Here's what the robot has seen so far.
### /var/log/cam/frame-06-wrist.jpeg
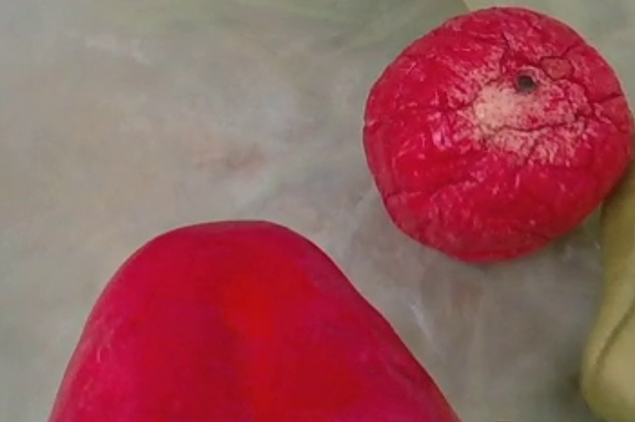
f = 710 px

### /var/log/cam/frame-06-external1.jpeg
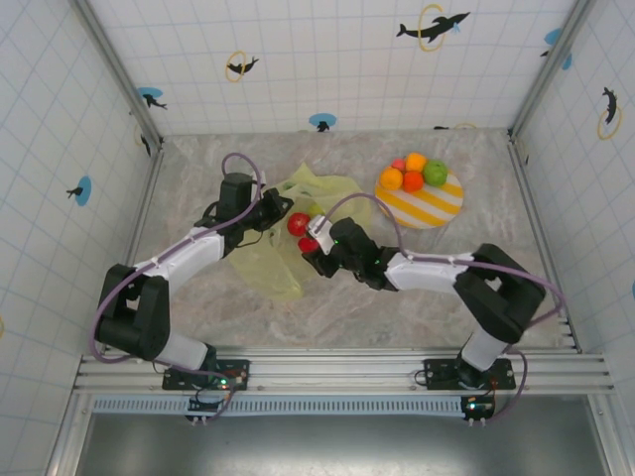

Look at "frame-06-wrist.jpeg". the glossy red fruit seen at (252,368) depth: 8.0 cm.
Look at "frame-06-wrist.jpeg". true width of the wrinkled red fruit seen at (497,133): 6.3 cm.
